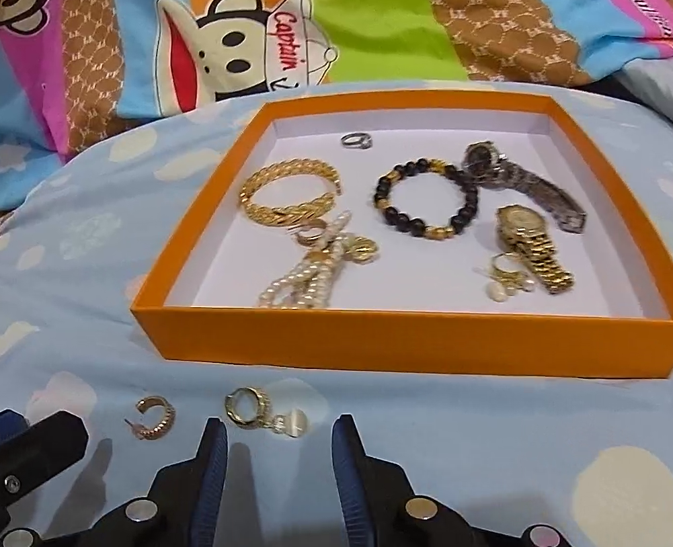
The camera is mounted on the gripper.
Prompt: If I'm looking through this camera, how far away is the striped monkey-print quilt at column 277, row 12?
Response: Roughly 16.5 inches.

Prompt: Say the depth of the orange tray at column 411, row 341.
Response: Roughly 5.0 inches.

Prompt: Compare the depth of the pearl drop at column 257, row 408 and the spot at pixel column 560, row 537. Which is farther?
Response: The pearl drop at column 257, row 408.

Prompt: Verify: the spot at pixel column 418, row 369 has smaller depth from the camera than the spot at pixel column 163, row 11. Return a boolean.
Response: True

